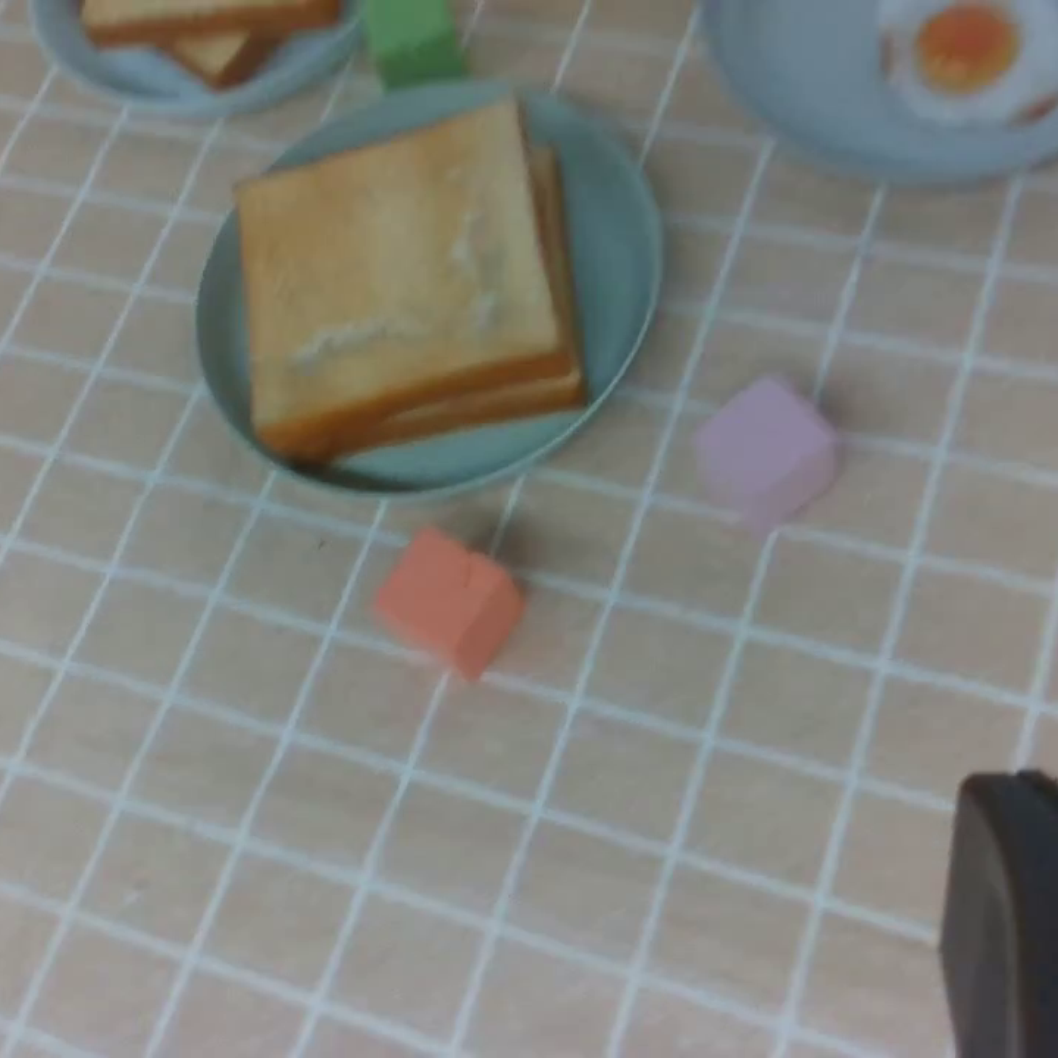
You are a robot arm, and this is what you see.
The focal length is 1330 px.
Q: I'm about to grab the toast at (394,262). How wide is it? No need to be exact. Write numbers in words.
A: Eleven centimetres.
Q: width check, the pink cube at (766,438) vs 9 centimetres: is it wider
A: No.
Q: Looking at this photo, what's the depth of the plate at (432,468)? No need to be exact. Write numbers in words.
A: Fifty-one centimetres.
